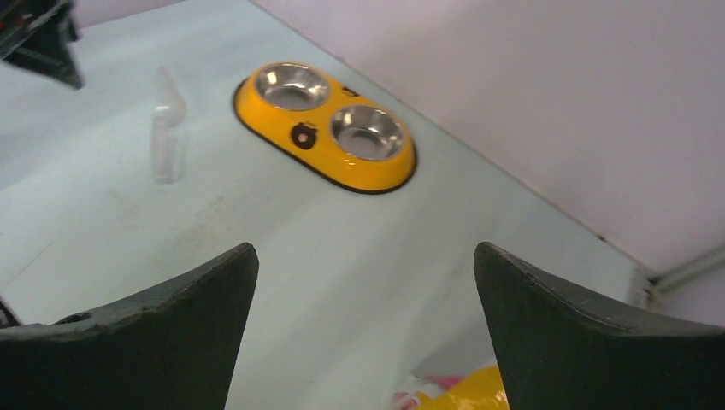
Could you estimate how far the yellow double bowl is from the camera? Roughly is fine. Answer: About 0.64 m.
What would a ruler say the yellow double bowl is, lengthwise? Roughly is fine. Answer: About 0.35 m.
